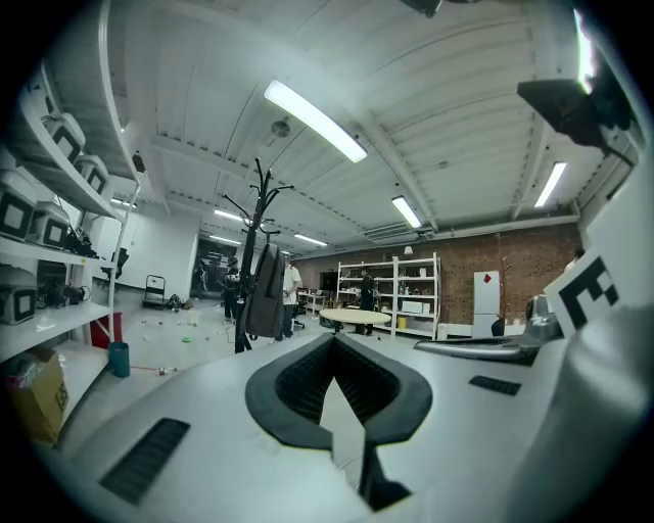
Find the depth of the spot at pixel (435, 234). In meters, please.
About 3.095m from the camera.
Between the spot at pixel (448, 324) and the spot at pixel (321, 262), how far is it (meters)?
I'd say 4.116m.
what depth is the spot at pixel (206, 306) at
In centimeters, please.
Somewhere near 370.9cm.
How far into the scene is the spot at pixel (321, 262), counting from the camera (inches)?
Estimated at 211.4in.
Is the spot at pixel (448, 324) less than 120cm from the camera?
no
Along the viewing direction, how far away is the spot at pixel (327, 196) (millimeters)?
About 2686mm.
